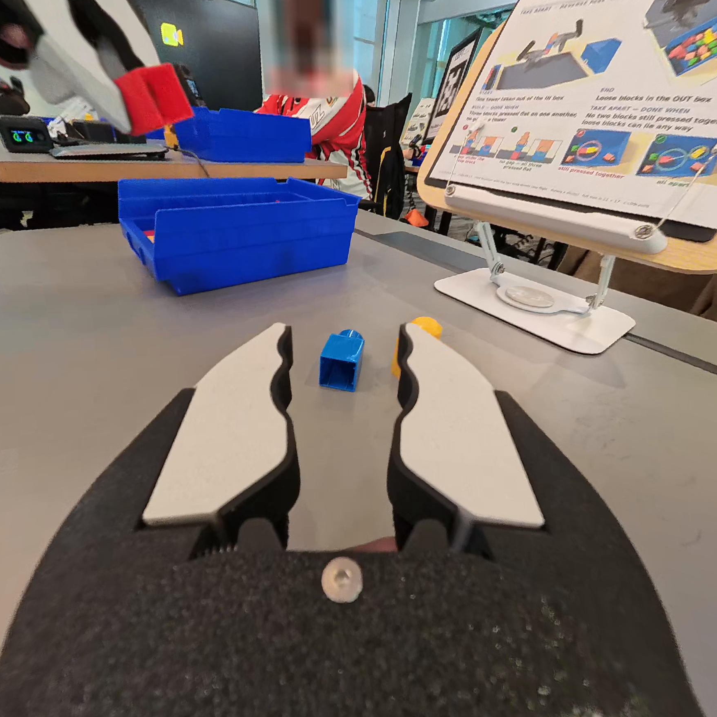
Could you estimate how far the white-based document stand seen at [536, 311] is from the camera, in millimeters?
About 436 mm from the camera.
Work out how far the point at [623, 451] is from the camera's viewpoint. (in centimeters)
Its depth is about 26 cm.
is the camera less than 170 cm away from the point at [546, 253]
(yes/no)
no
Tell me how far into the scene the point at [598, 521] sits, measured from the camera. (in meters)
Approximately 0.06 m.
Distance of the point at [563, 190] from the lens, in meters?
Maybe 0.33 m.
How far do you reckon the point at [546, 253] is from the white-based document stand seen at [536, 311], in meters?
2.84 m
